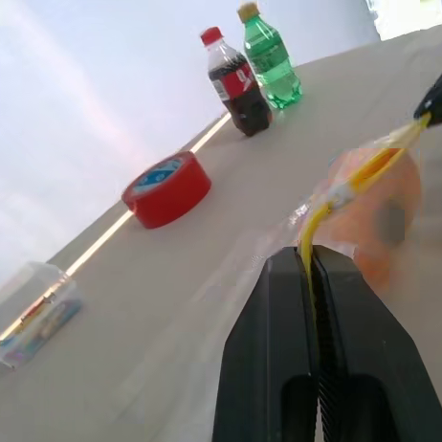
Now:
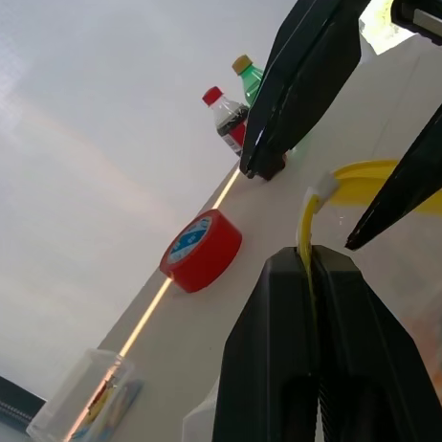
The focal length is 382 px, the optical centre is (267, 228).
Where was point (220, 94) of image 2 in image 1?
[220, 36]
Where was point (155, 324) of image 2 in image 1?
[106, 252]
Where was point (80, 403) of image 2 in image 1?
[15, 312]
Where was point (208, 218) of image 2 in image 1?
[179, 159]
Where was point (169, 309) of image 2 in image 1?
[124, 240]
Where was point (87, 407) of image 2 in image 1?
[21, 317]
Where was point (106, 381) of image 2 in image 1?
[45, 297]
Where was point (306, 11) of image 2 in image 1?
moved
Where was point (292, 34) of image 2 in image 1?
moved
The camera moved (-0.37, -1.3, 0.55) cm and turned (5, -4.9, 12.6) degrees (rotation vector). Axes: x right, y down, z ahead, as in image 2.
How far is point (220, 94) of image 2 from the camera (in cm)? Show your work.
Same point in image 1: (220, 36)
Lens distortion: small
Without the rotation = (220, 36) rotated by (-5, 4.9, -12.6) degrees = (219, 88)
Shift in y = 88 − 94 = -6 px, too small to triangulate
Depth by eye ≈ 58.3 cm
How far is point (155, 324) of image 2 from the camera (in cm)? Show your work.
Same point in image 1: (106, 252)
Lens distortion: small
Without the rotation = (106, 252) rotated by (-5, 4.9, -12.6) degrees = (154, 315)
Shift in y = 315 − 324 = -9 px, too small to triangulate
Depth by eye ≈ 53.9 cm
